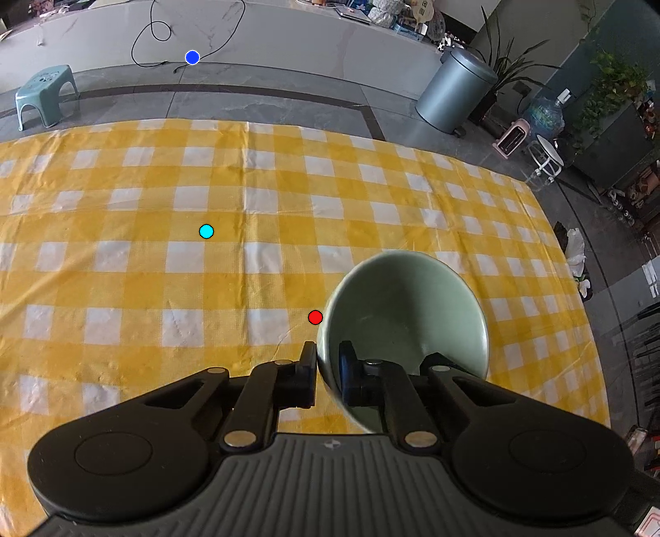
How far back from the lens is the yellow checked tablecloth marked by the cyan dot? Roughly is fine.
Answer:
22 cm
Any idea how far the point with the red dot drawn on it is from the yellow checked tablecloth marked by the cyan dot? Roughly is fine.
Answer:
11 cm
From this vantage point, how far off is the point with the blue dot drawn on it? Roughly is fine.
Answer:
88 cm
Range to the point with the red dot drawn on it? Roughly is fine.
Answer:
22 cm
